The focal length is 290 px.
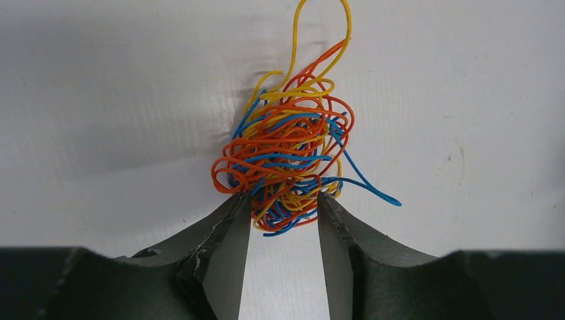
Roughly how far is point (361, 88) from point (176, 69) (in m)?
0.12

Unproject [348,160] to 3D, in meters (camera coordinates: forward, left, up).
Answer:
(0.211, -0.046, 0.000)

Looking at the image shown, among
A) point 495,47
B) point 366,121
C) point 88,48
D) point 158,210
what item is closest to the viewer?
point 88,48

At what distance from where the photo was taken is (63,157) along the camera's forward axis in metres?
0.15

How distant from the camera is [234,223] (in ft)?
0.35

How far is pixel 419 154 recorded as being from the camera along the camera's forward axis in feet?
0.78

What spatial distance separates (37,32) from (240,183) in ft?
0.39

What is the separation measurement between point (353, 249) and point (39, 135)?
15.5 cm

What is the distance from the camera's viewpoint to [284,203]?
6.56 inches

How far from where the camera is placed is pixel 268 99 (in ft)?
0.57

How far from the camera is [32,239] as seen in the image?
149 millimetres

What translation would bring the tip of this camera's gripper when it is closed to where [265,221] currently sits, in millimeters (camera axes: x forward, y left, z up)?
(20, 9, -17)

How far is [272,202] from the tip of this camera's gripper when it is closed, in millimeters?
14

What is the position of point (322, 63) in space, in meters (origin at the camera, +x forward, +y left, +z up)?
(0.192, -0.025, 0.063)

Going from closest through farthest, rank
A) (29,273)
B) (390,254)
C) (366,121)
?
(29,273) < (390,254) < (366,121)

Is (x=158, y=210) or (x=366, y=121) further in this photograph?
(x=366, y=121)

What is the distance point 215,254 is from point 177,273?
0.03 metres

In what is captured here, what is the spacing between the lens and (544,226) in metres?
0.33

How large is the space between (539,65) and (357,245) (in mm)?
315

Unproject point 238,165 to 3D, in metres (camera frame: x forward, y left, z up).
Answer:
(0.163, 0.025, -0.003)

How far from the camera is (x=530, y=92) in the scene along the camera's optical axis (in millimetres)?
277

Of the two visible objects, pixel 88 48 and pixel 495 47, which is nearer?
pixel 88 48

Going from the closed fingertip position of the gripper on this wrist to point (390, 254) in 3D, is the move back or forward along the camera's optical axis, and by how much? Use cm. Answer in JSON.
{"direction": "back", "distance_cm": 7.8}

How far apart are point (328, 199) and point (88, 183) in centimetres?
12.4

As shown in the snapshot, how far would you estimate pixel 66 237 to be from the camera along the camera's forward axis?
0.15 metres

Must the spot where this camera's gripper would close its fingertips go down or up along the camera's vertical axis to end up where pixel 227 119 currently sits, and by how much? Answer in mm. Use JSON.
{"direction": "up", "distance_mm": 42}

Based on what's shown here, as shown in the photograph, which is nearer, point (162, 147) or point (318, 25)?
point (162, 147)
